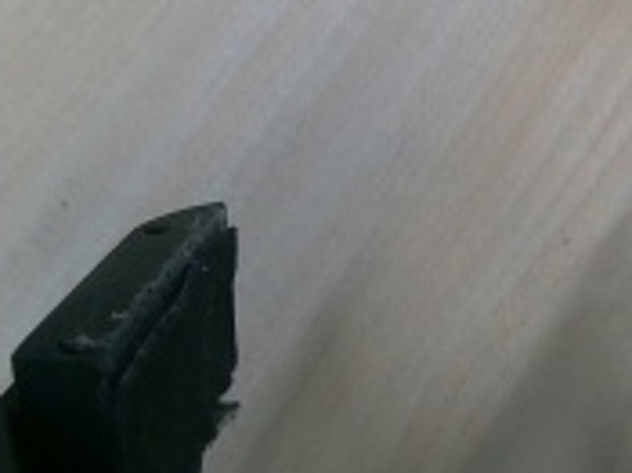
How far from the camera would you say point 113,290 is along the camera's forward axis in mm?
79

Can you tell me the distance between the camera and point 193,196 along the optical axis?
0.454 feet

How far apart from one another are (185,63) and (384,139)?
0.124 feet

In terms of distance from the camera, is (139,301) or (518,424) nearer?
(139,301)

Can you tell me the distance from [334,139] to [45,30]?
0.06 metres

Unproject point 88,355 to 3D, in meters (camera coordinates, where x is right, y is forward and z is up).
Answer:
(-0.018, 0.068, -0.010)

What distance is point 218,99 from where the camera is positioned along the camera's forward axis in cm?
14.0

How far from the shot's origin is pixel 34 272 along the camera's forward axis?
138 mm

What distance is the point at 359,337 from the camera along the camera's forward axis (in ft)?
0.43

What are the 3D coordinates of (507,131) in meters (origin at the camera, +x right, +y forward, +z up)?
(0.033, 0.133, 0.018)

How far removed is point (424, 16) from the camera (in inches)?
5.45

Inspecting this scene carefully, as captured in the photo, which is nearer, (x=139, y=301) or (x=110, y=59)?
(x=139, y=301)

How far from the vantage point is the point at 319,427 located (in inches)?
5.04

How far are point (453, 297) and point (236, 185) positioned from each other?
0.04 meters

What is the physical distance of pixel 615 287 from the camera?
126 millimetres

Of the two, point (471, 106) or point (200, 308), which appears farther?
point (471, 106)

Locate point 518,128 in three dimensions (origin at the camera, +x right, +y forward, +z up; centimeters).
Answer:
(3.5, 13.3, 1.9)

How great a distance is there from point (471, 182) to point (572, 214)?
0.02 m

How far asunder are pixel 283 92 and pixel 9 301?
57mm

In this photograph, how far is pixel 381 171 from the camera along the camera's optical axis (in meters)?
0.13

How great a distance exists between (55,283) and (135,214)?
1.7 centimetres
